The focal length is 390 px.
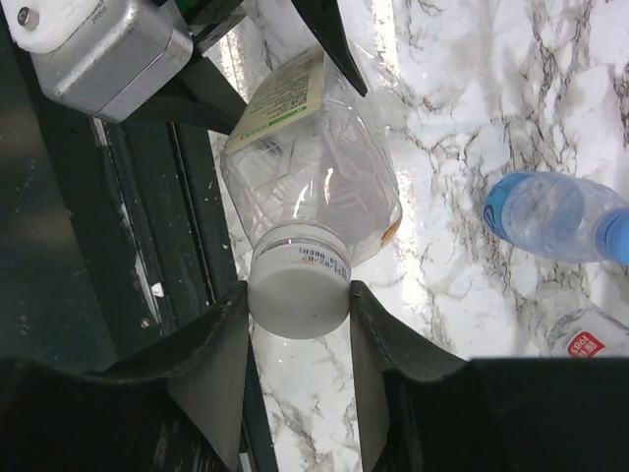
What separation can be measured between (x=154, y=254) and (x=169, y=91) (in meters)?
0.260

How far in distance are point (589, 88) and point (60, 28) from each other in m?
0.389

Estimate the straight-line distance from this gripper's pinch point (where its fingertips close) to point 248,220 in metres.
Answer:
0.052

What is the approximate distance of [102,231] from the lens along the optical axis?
1.297 feet

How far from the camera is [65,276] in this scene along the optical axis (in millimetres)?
415

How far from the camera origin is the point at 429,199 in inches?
14.52

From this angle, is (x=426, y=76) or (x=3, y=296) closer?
(x=426, y=76)

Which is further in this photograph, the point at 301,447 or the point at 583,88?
the point at 301,447

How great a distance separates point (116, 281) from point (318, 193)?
1.092 ft

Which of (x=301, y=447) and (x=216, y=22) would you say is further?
(x=301, y=447)

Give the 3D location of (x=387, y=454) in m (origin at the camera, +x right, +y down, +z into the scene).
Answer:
(0.013, 0.039, 0.069)

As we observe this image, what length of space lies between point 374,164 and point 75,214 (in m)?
0.349

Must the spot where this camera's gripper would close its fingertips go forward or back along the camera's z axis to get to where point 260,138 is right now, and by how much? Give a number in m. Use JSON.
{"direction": "forward", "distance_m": 0.029}

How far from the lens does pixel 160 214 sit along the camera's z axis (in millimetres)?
390

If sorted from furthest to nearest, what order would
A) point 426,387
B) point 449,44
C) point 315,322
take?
point 449,44
point 315,322
point 426,387

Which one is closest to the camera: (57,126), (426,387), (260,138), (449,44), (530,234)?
(426,387)

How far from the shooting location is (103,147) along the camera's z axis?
36.9 cm

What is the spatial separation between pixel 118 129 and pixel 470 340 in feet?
1.365

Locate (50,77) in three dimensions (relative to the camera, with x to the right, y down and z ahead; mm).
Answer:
(-75, -46, 108)

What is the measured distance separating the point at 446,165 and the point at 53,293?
0.436m

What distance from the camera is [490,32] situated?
0.323 m

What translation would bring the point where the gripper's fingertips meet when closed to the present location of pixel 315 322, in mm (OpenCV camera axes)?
(6, 11, -9)

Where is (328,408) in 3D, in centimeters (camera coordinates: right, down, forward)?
(1.4, 19.9, 44.8)

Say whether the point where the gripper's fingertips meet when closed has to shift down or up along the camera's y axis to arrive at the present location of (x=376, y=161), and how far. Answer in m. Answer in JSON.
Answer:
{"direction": "up", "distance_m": 0.055}

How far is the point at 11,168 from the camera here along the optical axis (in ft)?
1.254

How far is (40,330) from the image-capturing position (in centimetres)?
43.8

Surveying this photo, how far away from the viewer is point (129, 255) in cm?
40.2
